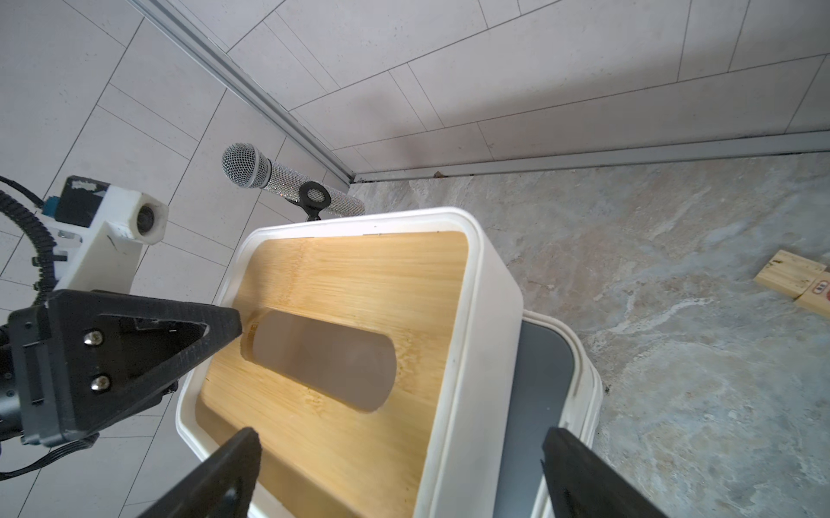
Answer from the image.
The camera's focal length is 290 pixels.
<question>Would the hand remain short of the glittery microphone at (286, 180) following a 600 millimetres forward move along its axis?</question>
<answer>No</answer>
<question>In the wrist-mounted camera's picture, how far above or below the tool's aim does the glittery microphone at (286, 180) appear (millimeters)?</question>
<answer>Up by 18 millimetres</answer>
<question>What is the remaining forward travel for the fingers to reach the matte grey lid at (538, 381) (millimeters)?</question>
<answer>36 millimetres</answer>
<question>Say whether the arm needs to shift left or right to align with the matte grey lid at (538, 381).</question>
<answer>Right</answer>
<question>Determine whether the glittery microphone at (286, 180) is positioned to the right of the gripper in the frame.</question>
<answer>No</answer>
